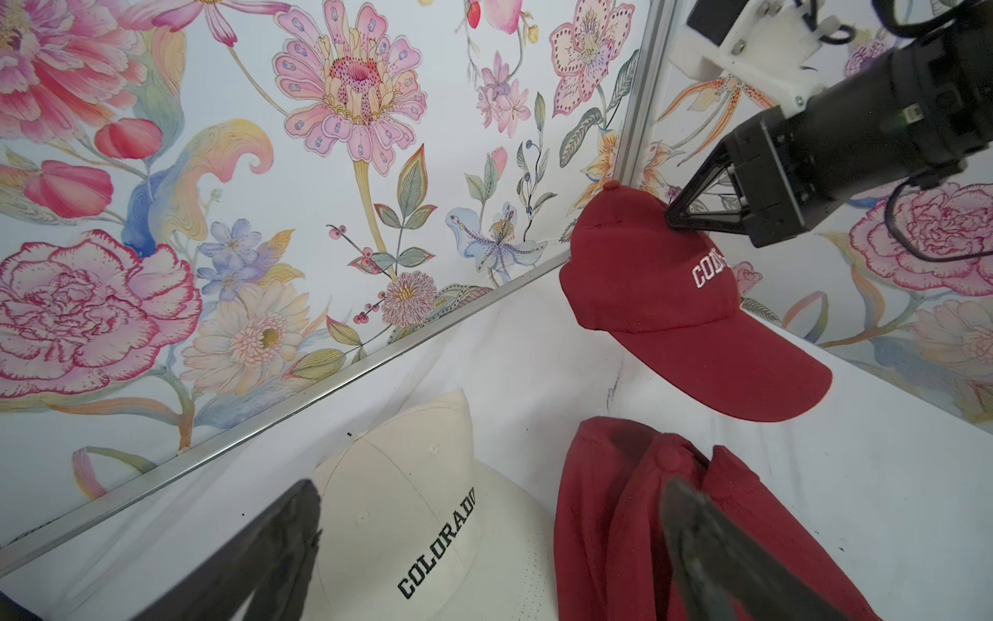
Q: Would the maroon cap at <649, 285> go between two walls 0.07 m apart? (yes/no)
A: No.
Q: How far is the cream fabric cap at <436, 537> away from the maroon cap at <649, 285>?
A: About 0.233 m.
Q: How far is the maroon cap at <649, 285> from where the picture was taken?
A: About 0.261 m.
